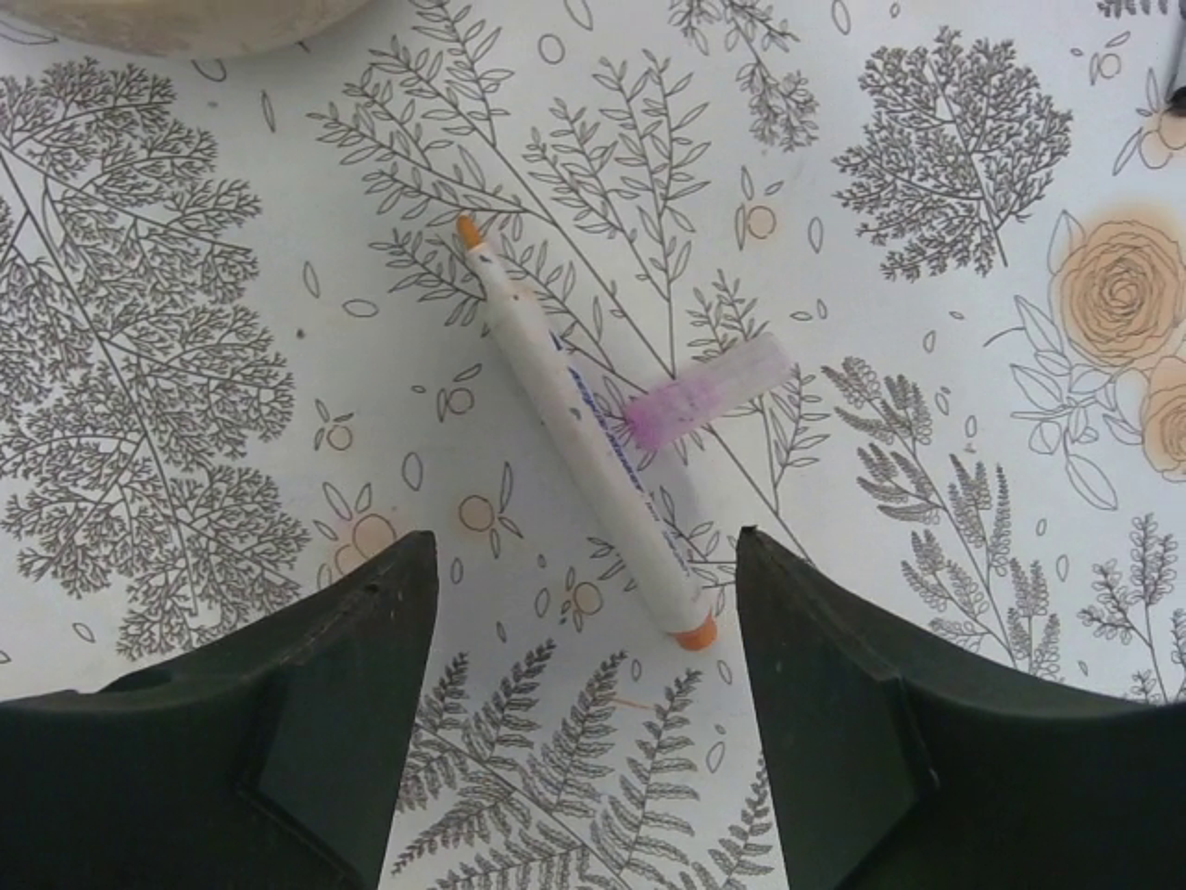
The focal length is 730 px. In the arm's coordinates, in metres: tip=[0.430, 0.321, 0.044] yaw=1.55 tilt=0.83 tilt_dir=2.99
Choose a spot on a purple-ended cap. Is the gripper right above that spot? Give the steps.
Purple-ended cap: pixel (714, 388)
Going straight down, the gripper lands at: (573, 527)
Gap right in the picture ~ 0.031 m
Gap up in the picture ~ 0.033 m
Picture right, in the arm's axes = (cos(yaw), sin(yaw)) = (cos(1.55), sin(1.55)) = (0.021, 1.000)
Picture up, in the arm's axes = (-sin(yaw), cos(yaw)) = (-1.000, 0.021)
Move = gap right * picture right + gap up * picture up = 0.031 * (0.021, 1.000) + 0.033 * (-1.000, 0.021) = (-0.032, 0.032) m
Target = tip + move = (0.430, 0.321) + (-0.032, 0.032) = (0.398, 0.353) m
Length of the move = sqrt((-0.032)**2 + 0.032**2) = 0.045 m
Lined up (within 0.02 m)? 0.045 >= 0.02, so no
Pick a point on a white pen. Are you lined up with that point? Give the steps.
White pen: pixel (603, 473)
Going straight down, the gripper lands at: (573, 527)
Gap right in the picture ~ 0.007 m
Gap up in the picture ~ 0.013 m
Picture right, in the arm's axes = (cos(yaw), sin(yaw)) = (cos(1.55), sin(1.55)) = (0.021, 1.000)
Picture up, in the arm's axes = (-sin(yaw), cos(yaw)) = (-1.000, 0.021)
Move = gap right * picture right + gap up * picture up = 0.007 * (0.021, 1.000) + 0.013 * (-1.000, 0.021) = (-0.013, 0.007) m
Target = tip + move = (0.430, 0.321) + (-0.013, 0.007) = (0.417, 0.328) m
Length of the move = sqrt((-0.013)**2 + 0.007**2) = 0.015 m
Lined up (within 0.02 m)? 0.015 < 0.02, so yes
